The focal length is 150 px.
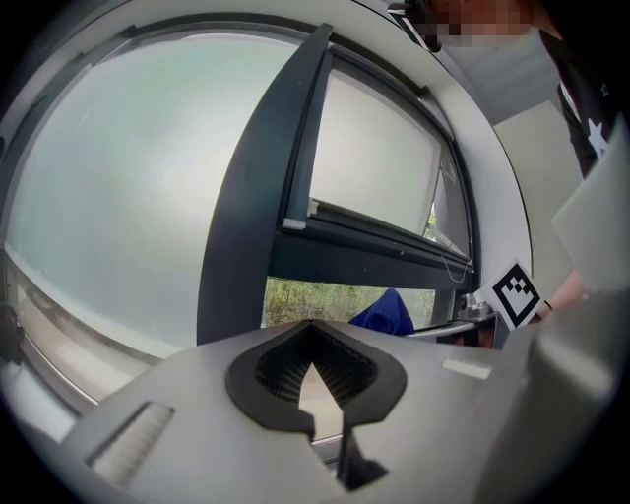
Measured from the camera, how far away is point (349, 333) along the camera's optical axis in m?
0.084

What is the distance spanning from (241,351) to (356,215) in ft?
0.843

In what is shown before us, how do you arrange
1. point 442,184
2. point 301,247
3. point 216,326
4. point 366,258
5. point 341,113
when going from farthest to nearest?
point 442,184, point 341,113, point 366,258, point 301,247, point 216,326

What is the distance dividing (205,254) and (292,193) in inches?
5.73

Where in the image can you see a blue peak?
(385, 313)

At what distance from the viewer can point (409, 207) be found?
691 mm

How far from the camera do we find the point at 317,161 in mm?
518

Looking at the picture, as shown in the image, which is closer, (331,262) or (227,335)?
(227,335)

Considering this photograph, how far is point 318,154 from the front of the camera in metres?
0.512

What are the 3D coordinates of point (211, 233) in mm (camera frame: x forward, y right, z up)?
(150, -116, 19)

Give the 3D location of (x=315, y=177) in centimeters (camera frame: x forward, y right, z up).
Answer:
(53.1, 0.9, 27.8)

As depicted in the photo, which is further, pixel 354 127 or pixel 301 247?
pixel 354 127

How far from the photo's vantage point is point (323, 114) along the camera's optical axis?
0.474 metres

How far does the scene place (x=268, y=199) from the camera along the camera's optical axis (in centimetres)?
17.5

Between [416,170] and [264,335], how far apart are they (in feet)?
3.191

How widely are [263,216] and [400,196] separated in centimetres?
72.8

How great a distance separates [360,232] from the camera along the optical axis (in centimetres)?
25.4

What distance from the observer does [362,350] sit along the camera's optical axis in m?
0.064
